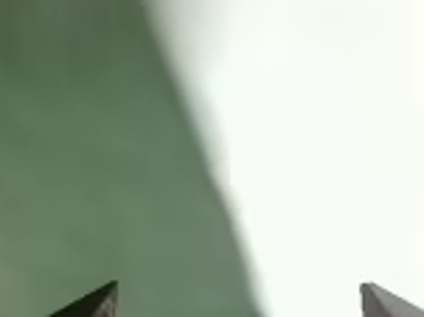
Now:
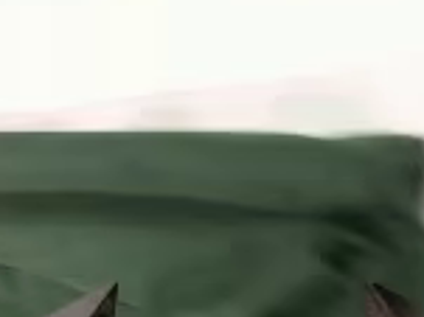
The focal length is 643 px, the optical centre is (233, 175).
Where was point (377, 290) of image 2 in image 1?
on the gripper
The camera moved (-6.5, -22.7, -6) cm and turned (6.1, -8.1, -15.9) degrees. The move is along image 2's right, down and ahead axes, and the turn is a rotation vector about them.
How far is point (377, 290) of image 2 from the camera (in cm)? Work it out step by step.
Same point in image 1: it moves with the camera, so can't triangulate
Depth by eye: about 18.6 cm
